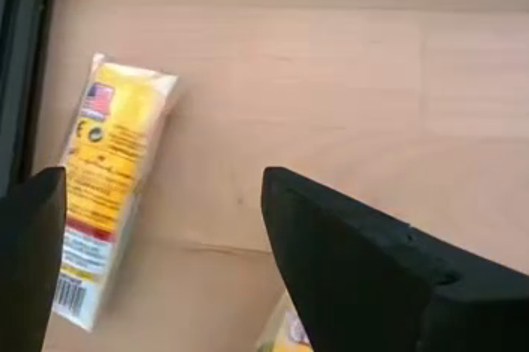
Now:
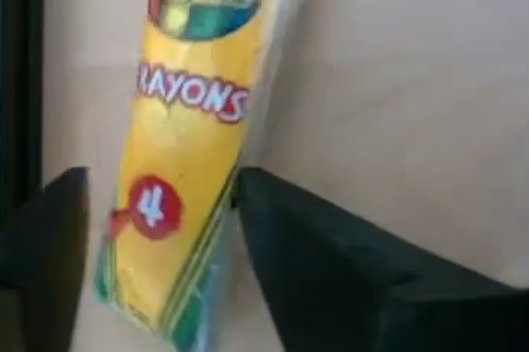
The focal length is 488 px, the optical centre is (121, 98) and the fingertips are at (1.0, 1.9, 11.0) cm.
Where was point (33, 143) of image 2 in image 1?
[28, 165]
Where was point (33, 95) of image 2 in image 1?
[30, 126]
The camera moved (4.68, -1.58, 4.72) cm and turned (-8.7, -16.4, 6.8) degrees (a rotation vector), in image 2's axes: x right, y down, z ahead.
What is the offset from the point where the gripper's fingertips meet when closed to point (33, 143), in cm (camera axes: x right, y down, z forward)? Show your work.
Match in image 1: (28, 165)
Lens distortion: small
Without the rotation = (28, 165) rotated by (8.7, 16.4, -6.8) degrees = (173, 92)
Parallax in x = 173 - 33 = 140 px
Pixels from centre = 173 - 121 = 52 px
Depth = (focal length · move right - pixels from centre · move ahead) / parallax = (488 · 4.68 - 52 · 4.72) / 140 = (2283.84 - 245.44) / 140 = 2038.4 / 140 = 14.6 cm
Right of the camera = (x - centre x) · depth / focal length = (33 - 121) · 14.6 / 488 = -2.6 cm
Down from the camera = (y - centre y) · depth / focal length = (143 - 98) · 14.6 / 488 = 1.3 cm
Offset = (right, down, depth) - fingertips = (-2.6, 1.3, 14.6) - (1.0, 1.9, 11.0) = (-3.6, -0.6, 3.6) cm
Would closing now pinch that exact spot? no
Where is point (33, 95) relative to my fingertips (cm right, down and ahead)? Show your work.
Match in image 1: (30, 126)
Lens distortion: small
Without the rotation = (30, 126) rotated by (8.7, 16.4, -6.8) degrees = (170, 54)
Parallax in x = 170 - 33 = 137 px
Pixels from centre = 170 - 121 = 49 px
Depth = (focal length · move right - pixels from centre · move ahead) / parallax = (488 · 4.68 - 49 · 4.72) / 137 = (2283.84 - 231.28) / 137 = 2052.56 / 137 = 15.0 cm
Right of the camera = (x - centre x) · depth / focal length = (33 - 121) · 15.0 / 488 = -2.7 cm
Down from the camera = (y - centre y) · depth / focal length = (95 - 98) · 15.0 / 488 = -0.1 cm
Offset = (right, down, depth) - fingertips = (-2.7, -0.1, 15.0) - (1.0, 1.9, 11.0) = (-3.7, -2.0, 4.0) cm
Would closing now pinch that exact spot? no
